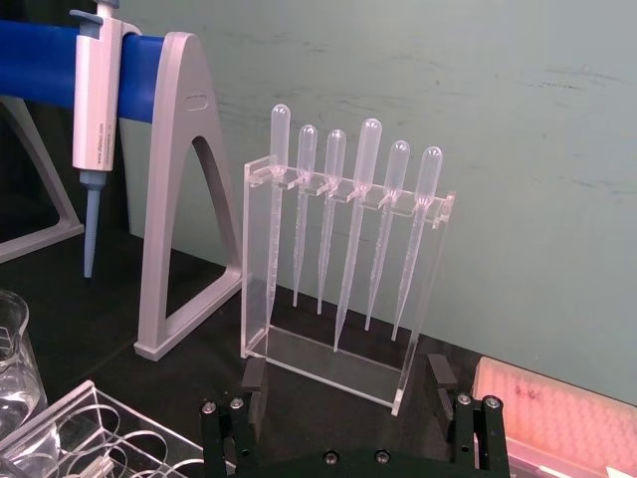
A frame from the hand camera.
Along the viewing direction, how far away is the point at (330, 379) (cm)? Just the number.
35.0
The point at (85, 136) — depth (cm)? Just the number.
31.2
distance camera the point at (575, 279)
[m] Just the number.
0.602
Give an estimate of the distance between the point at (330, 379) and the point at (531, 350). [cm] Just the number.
49.3
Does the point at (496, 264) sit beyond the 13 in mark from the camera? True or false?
True
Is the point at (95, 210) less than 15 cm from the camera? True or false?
False
